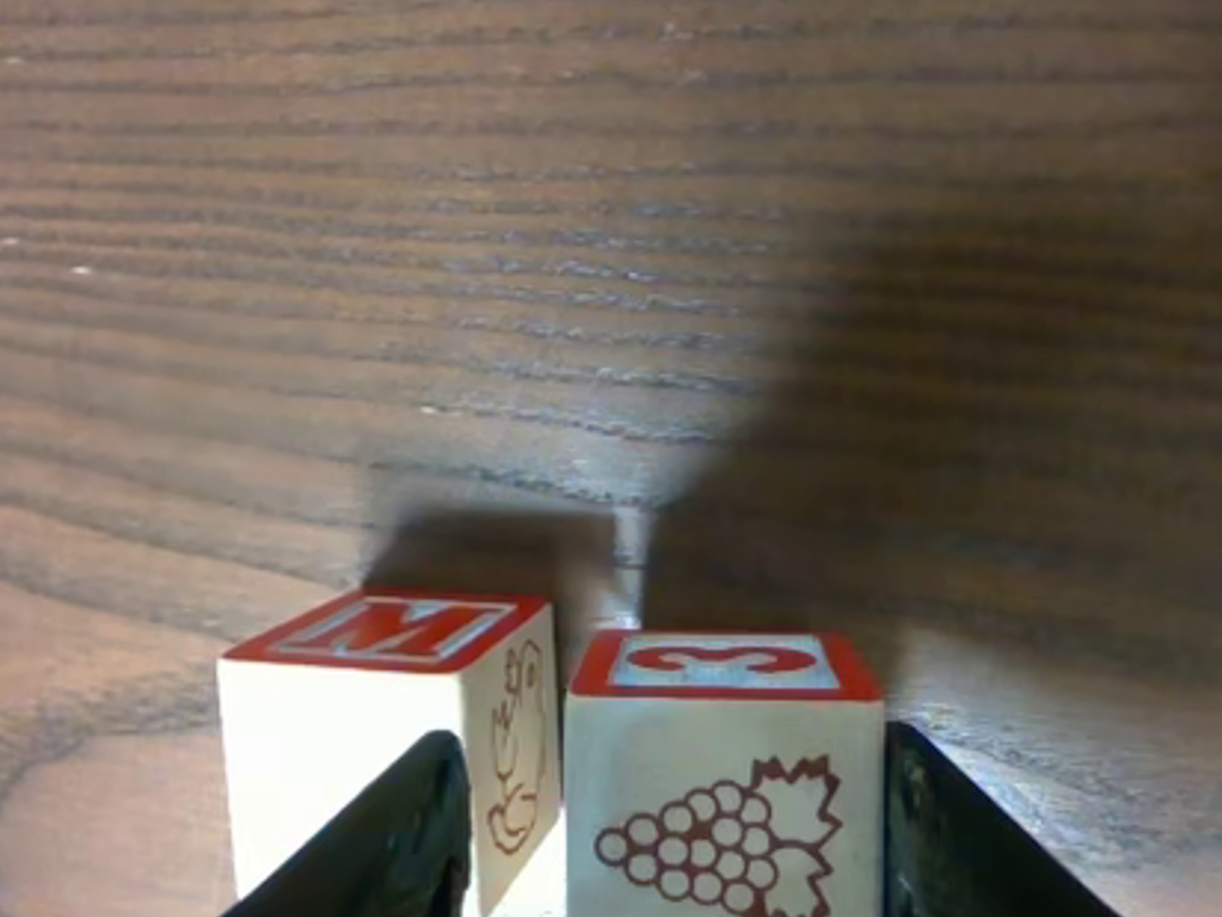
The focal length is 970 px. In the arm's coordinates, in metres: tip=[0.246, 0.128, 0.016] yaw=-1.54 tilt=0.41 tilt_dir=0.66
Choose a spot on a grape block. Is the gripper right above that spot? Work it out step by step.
Grape block: pixel (707, 817)
Spot straight below the gripper: (650, 811)
Error right in the image ≈ 0.007 m
Error up in the image ≈ 0.004 m
Image right, in the arm's axes = (cos(yaw), sin(yaw)) = (cos(-1.54), sin(-1.54)) = (0.031, -1.000)
Image up, in the arm's axes = (-sin(yaw), cos(yaw)) = (1.000, 0.031)
Move = error right · image right + error up · image up = 0.007 · (0.031, -1.000) + 0.004 · (1.000, 0.031) = (0.004, -0.007) m
Target = tip + move = (0.246, 0.128) + (0.004, -0.007) = (0.250, 0.121) m
Length of the move = √(0.004² + (-0.007)²) = 0.008 m
Lined up (within 0.02 m)? 0.008 < 0.02, so yes
